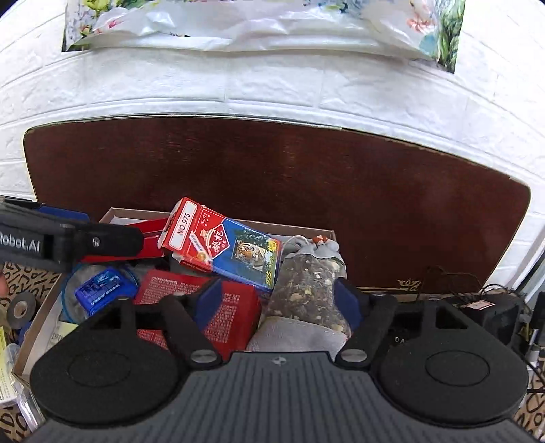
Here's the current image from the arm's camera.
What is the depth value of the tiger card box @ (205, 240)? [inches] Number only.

8.4

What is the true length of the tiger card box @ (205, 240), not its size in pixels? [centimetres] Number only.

11.0

